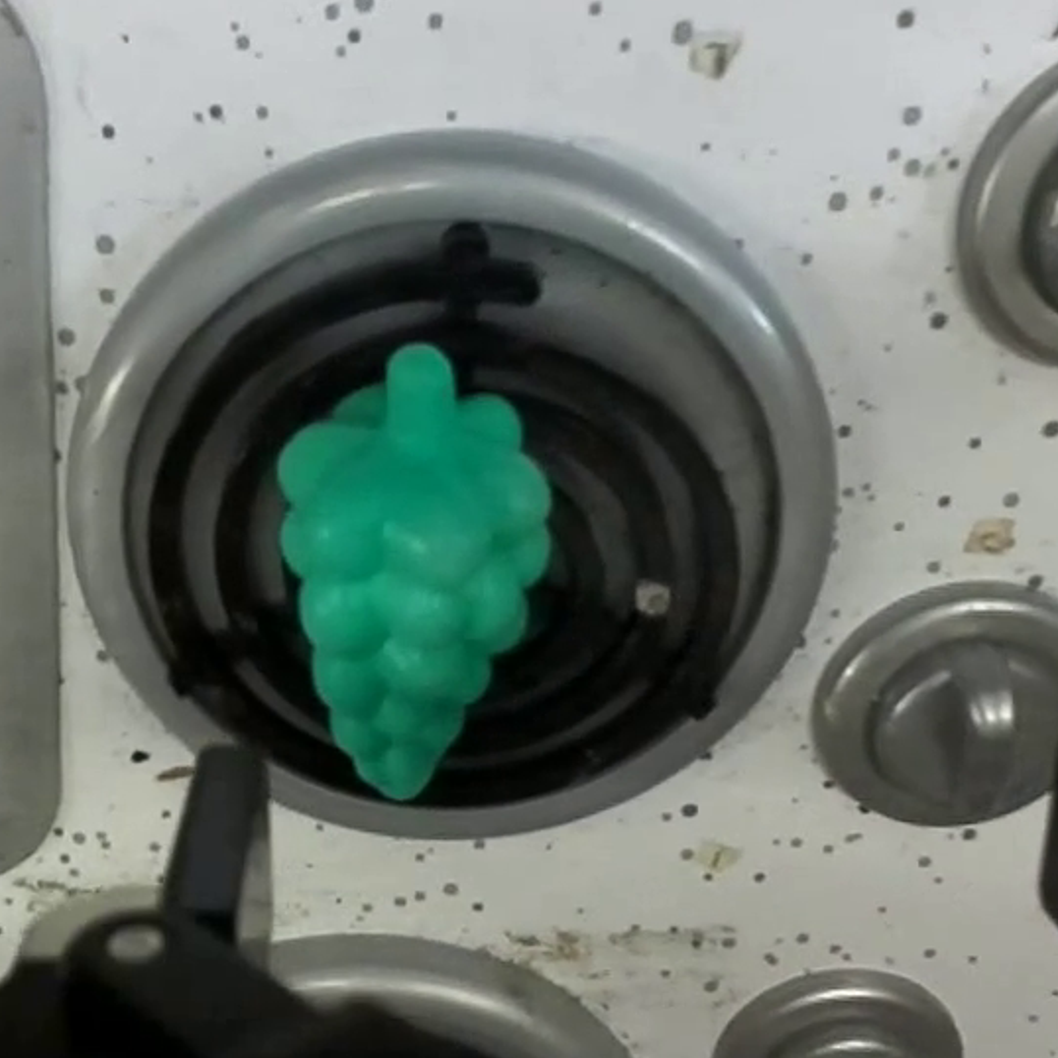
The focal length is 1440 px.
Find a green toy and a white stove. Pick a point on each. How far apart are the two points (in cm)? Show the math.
Green toy: at (419, 500), depth ≈ 20.7 cm
White stove: at (777, 61), depth ≈ 22.3 cm
Offset across the image ≈ 8.9 cm
Depth offset = 22.3 - 20.7 = 1.6 cm
Distance = sqrt(offset across the image^2 + depth offset^2) = sqrt(8.9^2 + 1.6^2) = 9.0 cm
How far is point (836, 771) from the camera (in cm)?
28.1
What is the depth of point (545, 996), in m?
0.31
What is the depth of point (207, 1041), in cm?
9.7
